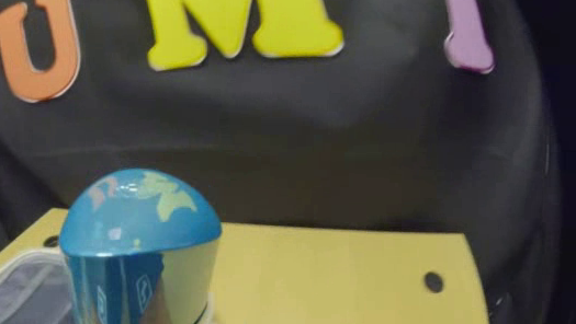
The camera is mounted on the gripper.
In terms of distance from the camera, does point 81,252 exceed point 415,120?

No.

Point 249,10 from point 324,223, distance?

52.6 cm.

Which object lies further away from the lens, point 324,223 or point 369,278?

Point 324,223.

How far does the camera sit from point 349,54?

66.1 cm.

please estimate depth for point 249,10

64.7 cm.

